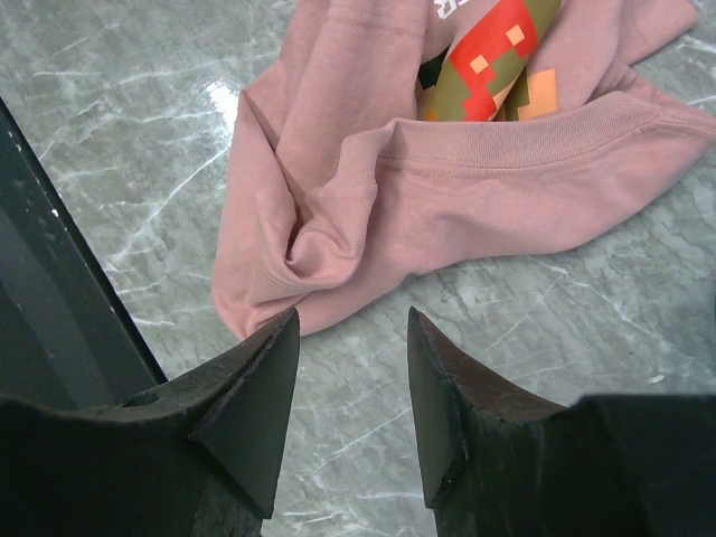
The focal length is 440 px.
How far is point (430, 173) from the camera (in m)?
0.225
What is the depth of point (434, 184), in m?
0.224
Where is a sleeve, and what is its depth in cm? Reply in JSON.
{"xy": [652, 22], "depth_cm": 24.1}
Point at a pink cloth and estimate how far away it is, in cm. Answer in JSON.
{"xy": [354, 196], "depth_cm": 20.8}
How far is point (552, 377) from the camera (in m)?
0.269
